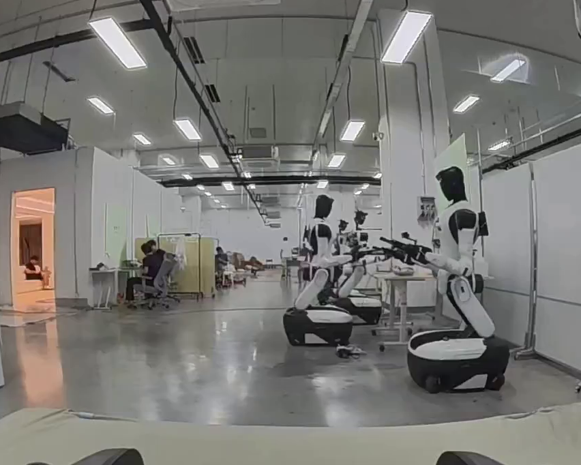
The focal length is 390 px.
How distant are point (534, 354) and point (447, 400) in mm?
1413

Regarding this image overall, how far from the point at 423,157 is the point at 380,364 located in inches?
159.52

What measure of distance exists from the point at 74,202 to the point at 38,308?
2.116 metres

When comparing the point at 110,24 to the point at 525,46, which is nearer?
the point at 110,24

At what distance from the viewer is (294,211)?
27.449 feet

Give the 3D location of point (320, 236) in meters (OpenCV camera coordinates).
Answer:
(0.297, 0.042, 3.872)

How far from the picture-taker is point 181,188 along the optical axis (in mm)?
8314

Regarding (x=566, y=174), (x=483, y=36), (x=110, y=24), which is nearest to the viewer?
(x=566, y=174)

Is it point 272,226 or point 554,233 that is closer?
point 554,233

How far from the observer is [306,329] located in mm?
3796

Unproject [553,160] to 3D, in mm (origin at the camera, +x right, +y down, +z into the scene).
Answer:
(2195, -670, 2764)

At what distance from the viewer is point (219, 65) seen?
7645 mm

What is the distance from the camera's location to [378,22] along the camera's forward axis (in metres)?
6.116

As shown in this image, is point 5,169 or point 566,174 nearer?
point 566,174

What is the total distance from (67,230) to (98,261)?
2.767 feet

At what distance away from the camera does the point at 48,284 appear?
673.7cm

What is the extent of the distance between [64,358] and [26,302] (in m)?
4.470

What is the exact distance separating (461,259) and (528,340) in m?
1.514

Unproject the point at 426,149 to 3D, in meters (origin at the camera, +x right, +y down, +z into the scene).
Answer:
(2.227, -1.405, 6.093)

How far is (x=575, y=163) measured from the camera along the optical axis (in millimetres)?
2461

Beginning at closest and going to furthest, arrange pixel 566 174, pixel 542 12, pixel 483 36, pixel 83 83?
1. pixel 566 174
2. pixel 542 12
3. pixel 483 36
4. pixel 83 83

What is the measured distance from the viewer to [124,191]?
7825mm

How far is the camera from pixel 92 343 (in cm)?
393.0
